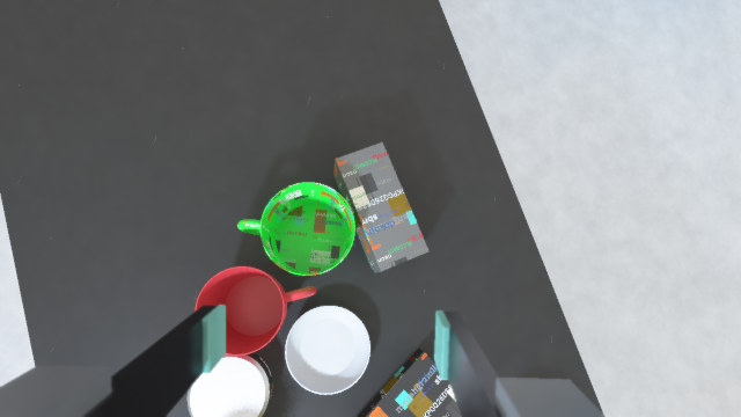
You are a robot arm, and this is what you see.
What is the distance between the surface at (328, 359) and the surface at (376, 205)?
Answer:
191 millimeters
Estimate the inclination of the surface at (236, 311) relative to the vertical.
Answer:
90 deg
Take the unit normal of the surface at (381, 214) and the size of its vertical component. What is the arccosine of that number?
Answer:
0 deg
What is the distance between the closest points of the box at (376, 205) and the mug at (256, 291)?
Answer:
71 millimeters
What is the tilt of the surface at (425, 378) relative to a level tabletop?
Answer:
0 deg
